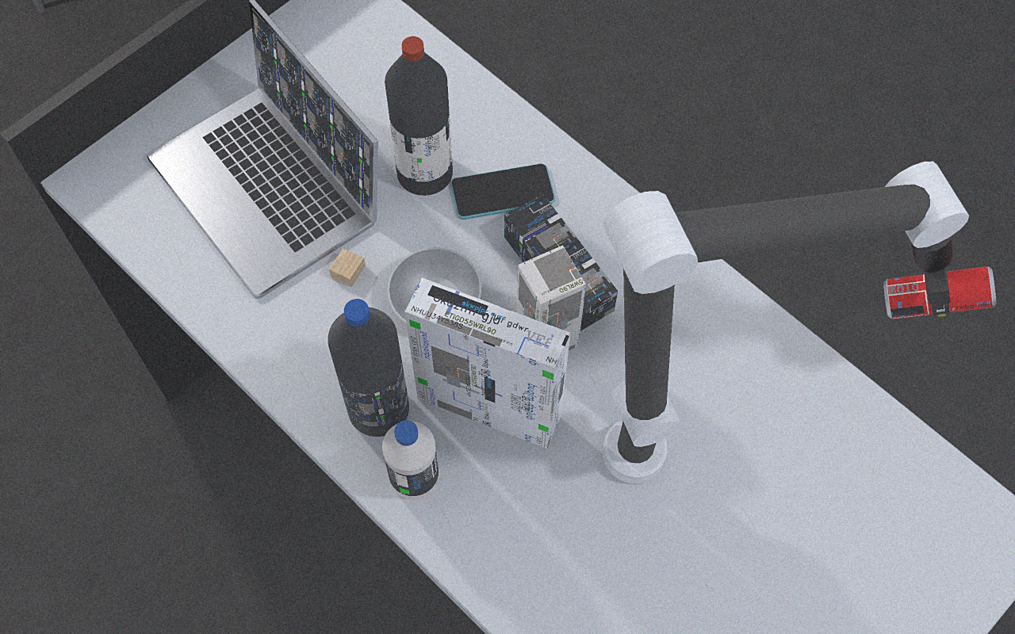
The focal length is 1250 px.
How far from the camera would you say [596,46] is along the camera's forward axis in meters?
3.177

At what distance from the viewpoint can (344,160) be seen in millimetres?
1868

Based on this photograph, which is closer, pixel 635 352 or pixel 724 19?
pixel 635 352

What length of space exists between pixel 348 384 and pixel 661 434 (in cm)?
40.8

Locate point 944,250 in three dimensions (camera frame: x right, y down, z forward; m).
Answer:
(0.517, -0.079, 1.479)

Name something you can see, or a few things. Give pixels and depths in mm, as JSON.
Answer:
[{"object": "block", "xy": [346, 267], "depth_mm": 1860}, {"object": "laptop", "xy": [276, 168], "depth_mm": 1950}]

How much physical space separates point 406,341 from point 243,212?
1.090 feet

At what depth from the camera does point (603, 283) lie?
1.803 m

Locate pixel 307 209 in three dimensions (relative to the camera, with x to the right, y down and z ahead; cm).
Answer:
(-30.7, -16.5, 191.9)

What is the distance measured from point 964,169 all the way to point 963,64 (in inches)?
12.47

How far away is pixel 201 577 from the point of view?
8.416ft

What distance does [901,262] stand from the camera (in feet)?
9.526

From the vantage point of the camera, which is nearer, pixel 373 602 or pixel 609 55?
pixel 373 602

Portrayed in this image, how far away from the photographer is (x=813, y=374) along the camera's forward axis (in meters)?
1.814

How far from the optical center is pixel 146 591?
2.551 meters

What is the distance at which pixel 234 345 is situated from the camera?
1.829m

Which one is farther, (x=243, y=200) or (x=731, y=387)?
(x=243, y=200)

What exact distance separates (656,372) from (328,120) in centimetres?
69.2
